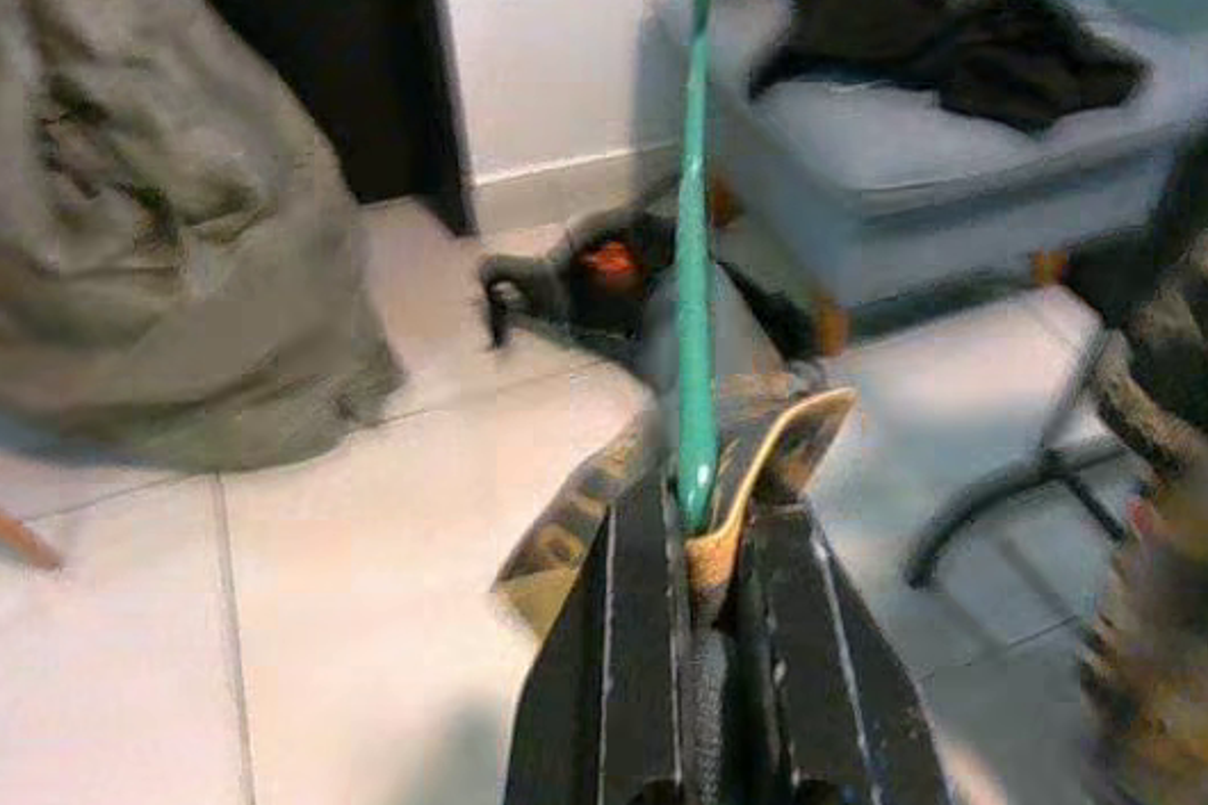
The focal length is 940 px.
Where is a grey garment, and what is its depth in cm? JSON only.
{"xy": [137, 263], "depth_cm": 90.9}
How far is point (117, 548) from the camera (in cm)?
102.2
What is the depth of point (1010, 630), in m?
1.008
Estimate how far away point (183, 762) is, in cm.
87.4
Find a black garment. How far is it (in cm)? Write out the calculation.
Location: (1004, 55)
Opposite edges: (793, 17), (1141, 63)
Size in the image = √((1141 − 793)² + (63 − 17)²) = 351 px
True size ≈ 38.0 cm
Distance = focal length × true size ÷ size in the image = 940 × 38.0 ÷ 351 = 101.8 cm
